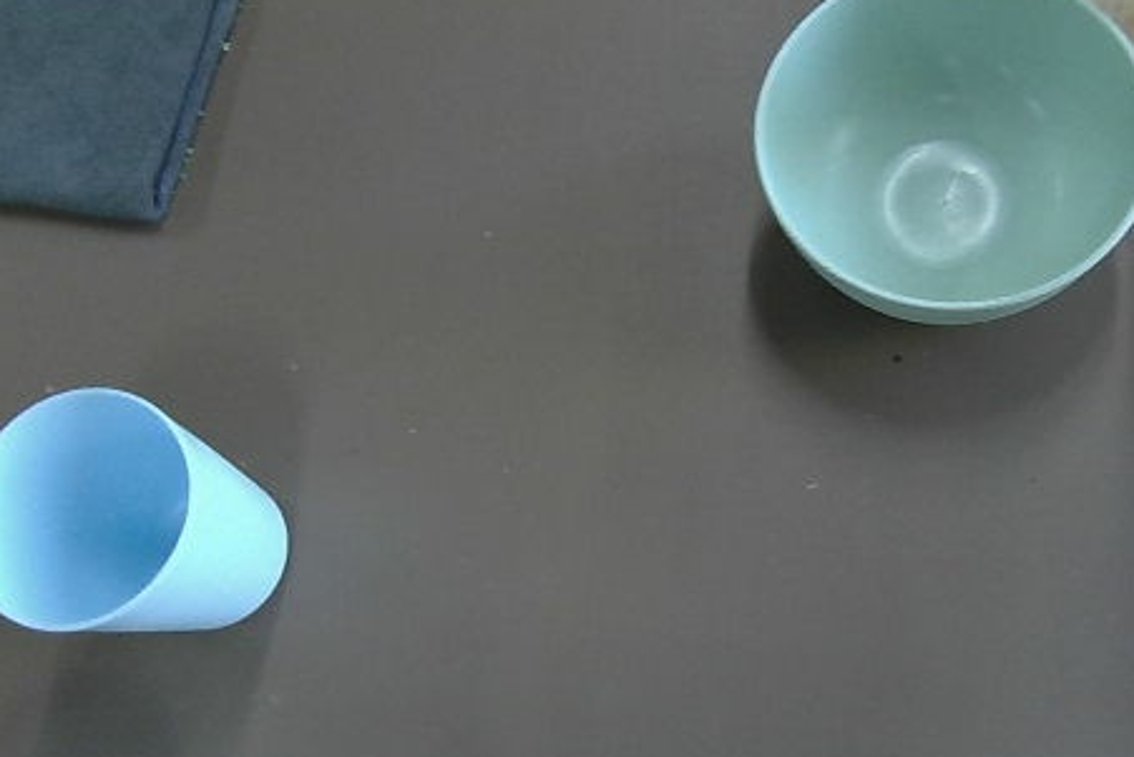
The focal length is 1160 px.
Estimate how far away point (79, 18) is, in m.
0.508
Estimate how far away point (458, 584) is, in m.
0.427
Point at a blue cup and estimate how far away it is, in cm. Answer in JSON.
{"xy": [106, 521], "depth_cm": 42.6}
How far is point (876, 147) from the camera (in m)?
0.459
